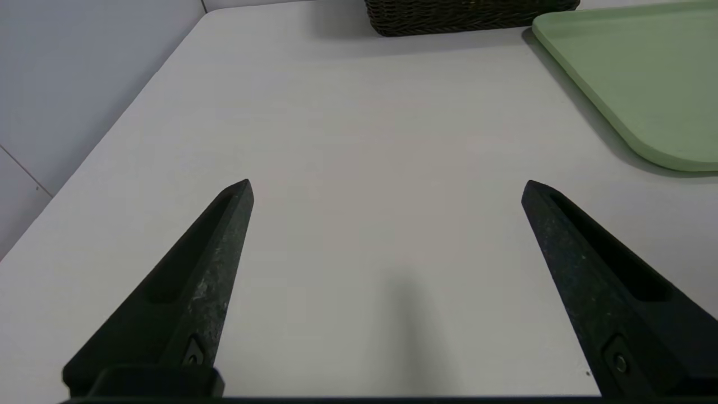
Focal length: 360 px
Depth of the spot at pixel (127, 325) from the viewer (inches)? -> 2.7 in.
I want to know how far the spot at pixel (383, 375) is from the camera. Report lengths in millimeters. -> 172 mm.
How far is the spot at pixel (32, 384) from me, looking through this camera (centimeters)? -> 18.4 cm.
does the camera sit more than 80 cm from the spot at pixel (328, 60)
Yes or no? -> No.
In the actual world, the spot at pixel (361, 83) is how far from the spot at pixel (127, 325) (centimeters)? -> 32.9 cm.
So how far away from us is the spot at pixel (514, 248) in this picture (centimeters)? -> 21.3 cm.
